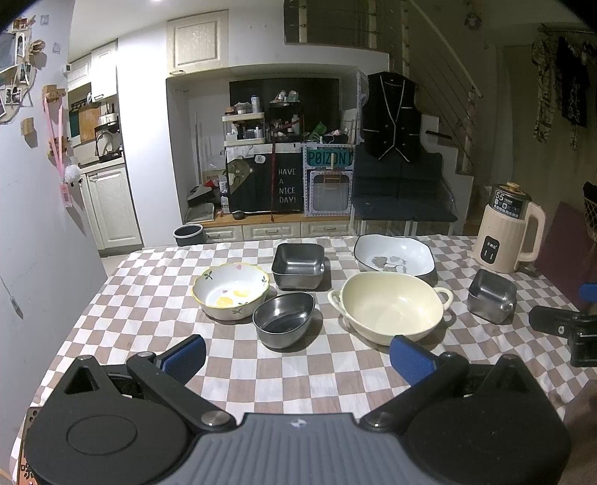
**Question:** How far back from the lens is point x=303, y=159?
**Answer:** 2069 millimetres

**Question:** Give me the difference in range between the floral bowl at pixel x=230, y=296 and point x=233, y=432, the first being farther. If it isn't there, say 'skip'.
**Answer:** 492 millimetres

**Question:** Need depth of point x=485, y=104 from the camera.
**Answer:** 1881 millimetres

